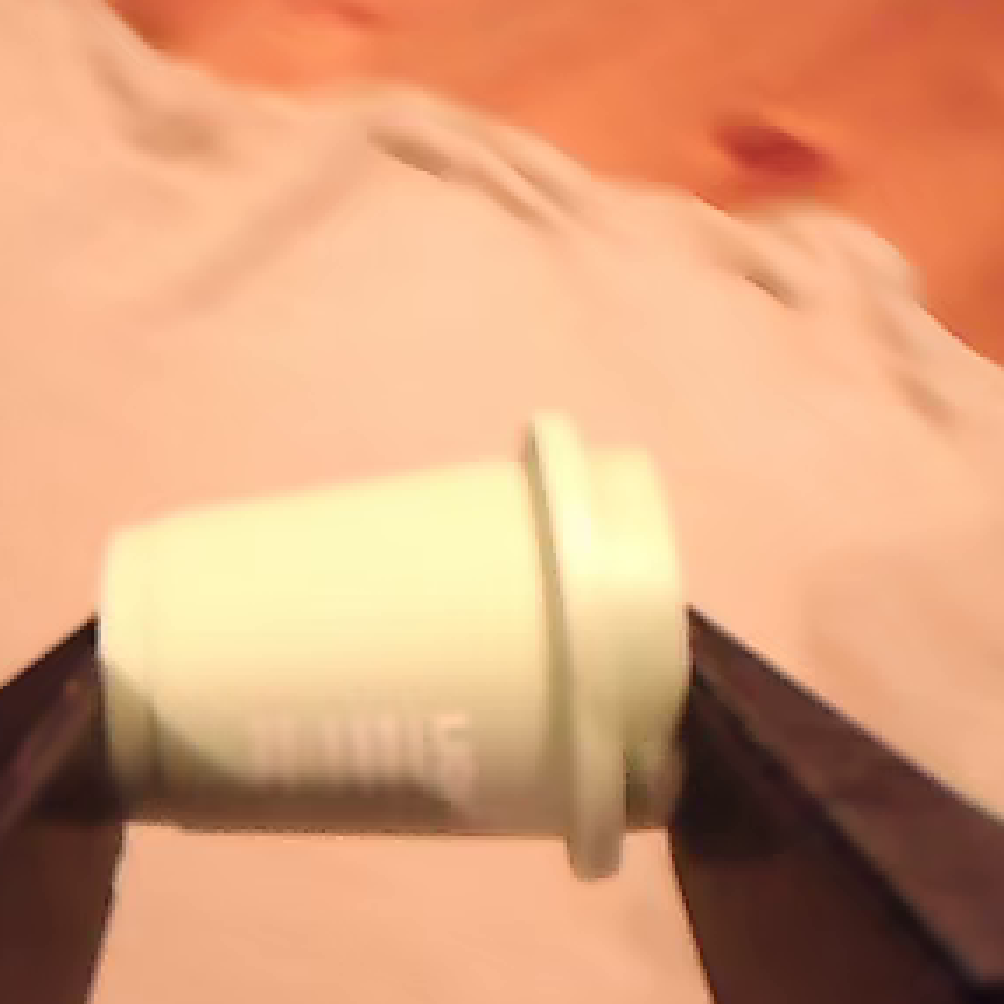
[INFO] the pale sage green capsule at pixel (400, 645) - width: 26 mm
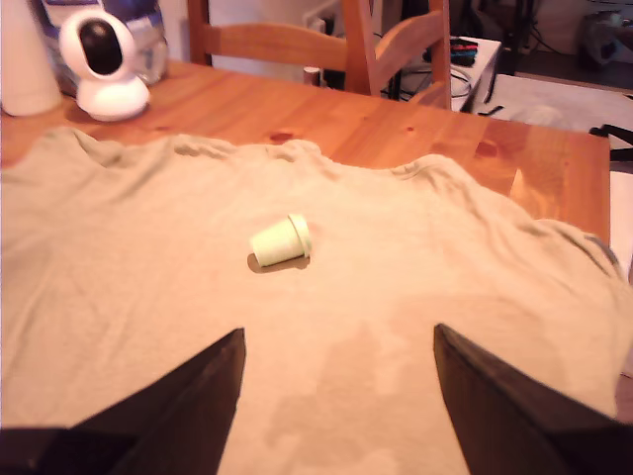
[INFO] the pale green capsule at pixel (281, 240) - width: 30 mm
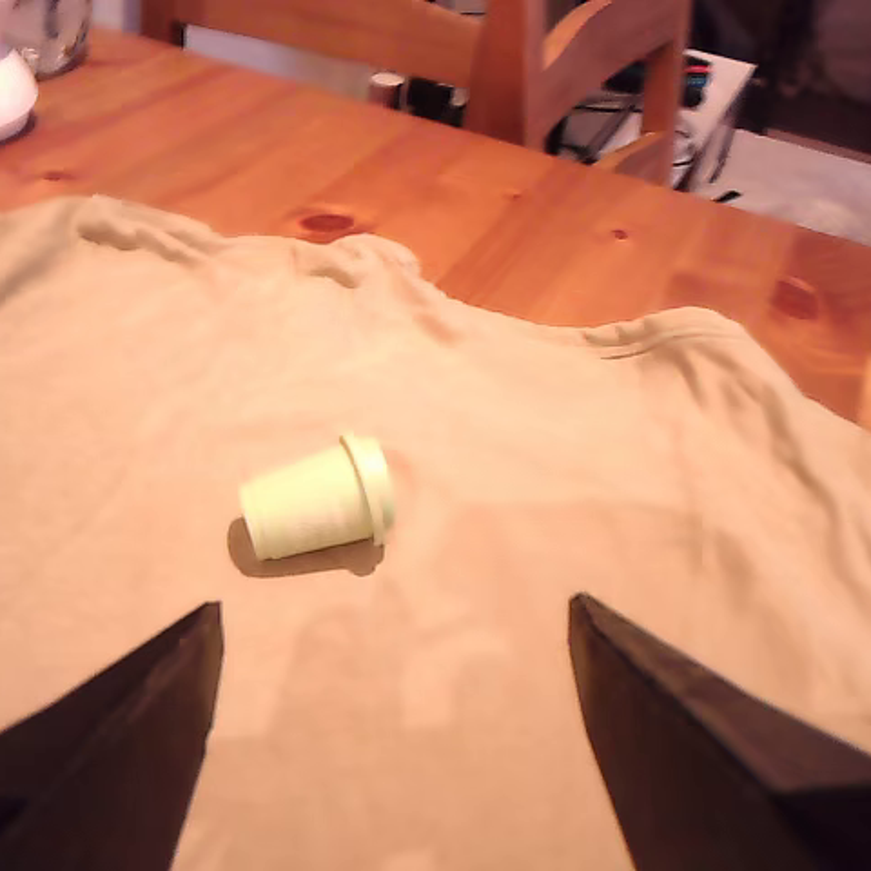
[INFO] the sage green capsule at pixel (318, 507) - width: 28 mm
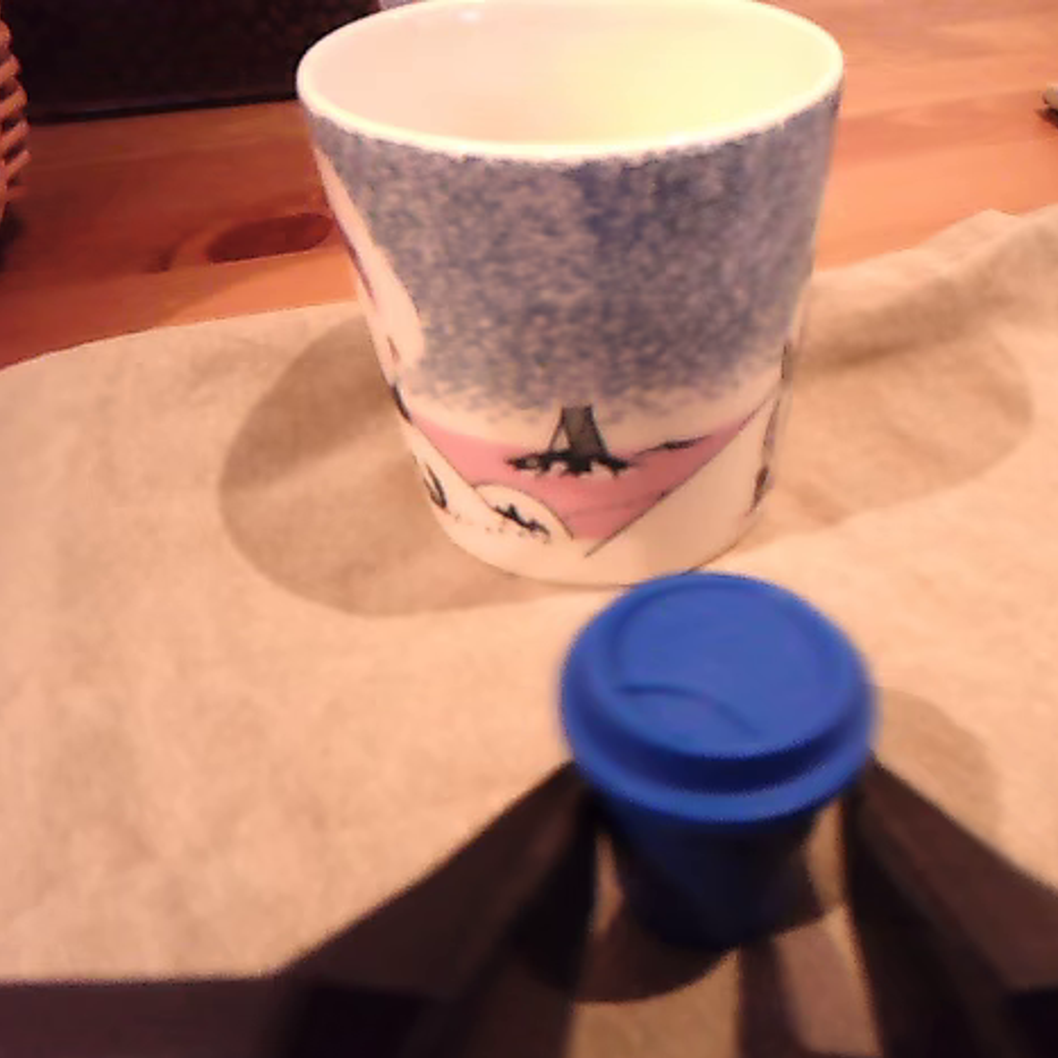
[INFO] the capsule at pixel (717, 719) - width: 31 mm
